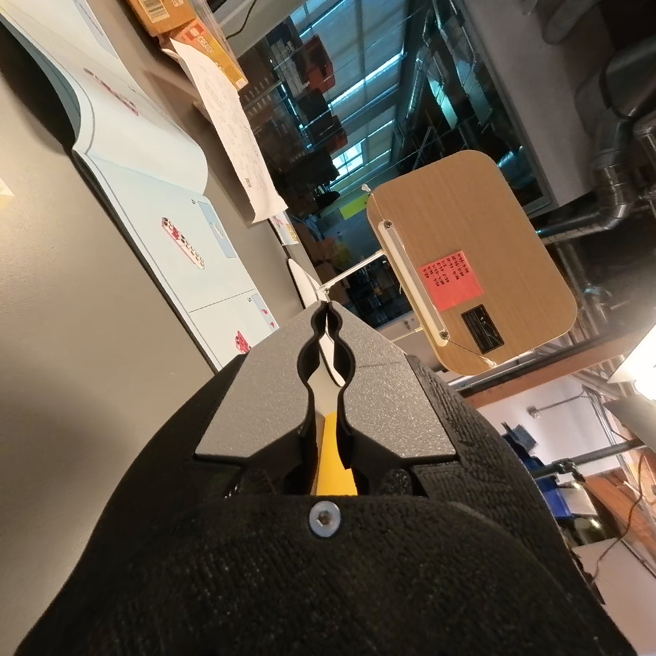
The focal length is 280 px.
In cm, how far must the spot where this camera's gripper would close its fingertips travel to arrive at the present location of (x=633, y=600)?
664.6

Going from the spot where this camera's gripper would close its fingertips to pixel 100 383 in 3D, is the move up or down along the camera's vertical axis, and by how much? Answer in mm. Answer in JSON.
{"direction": "down", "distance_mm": 36}

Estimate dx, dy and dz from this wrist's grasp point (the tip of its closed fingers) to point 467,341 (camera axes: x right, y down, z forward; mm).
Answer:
(215, 34, 269)

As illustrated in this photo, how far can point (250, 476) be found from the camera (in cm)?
6.0

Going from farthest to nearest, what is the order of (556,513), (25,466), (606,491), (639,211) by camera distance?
(606,491) > (639,211) > (556,513) > (25,466)

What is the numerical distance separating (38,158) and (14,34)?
0.067 meters

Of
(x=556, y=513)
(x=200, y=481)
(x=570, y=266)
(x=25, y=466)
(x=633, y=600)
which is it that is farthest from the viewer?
(x=633, y=600)

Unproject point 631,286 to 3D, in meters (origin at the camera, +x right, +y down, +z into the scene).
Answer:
(2.847, -0.392, 2.581)

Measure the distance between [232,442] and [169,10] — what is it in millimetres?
481

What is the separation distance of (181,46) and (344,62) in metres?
5.322

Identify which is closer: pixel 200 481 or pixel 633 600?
pixel 200 481

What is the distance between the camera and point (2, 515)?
74mm

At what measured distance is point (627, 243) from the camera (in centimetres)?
260.6

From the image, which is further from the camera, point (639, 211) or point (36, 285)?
point (639, 211)

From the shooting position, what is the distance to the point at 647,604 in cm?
369.8

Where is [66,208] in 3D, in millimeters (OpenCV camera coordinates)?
(-125, -57, 132)

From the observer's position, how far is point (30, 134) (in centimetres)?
13.2

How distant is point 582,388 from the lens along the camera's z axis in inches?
167.07

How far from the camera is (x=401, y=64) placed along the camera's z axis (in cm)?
439.8

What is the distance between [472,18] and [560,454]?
5696mm

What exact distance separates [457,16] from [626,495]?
7077 mm

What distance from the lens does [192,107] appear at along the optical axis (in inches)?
14.17

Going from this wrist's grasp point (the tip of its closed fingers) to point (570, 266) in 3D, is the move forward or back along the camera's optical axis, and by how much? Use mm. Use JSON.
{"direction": "forward", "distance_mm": 2755}

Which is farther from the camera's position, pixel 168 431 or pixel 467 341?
pixel 467 341

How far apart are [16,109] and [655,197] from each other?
10.701 ft

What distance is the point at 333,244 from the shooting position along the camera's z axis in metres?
3.849

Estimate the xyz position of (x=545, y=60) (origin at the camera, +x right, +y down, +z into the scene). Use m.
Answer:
(1.732, -2.129, 2.195)
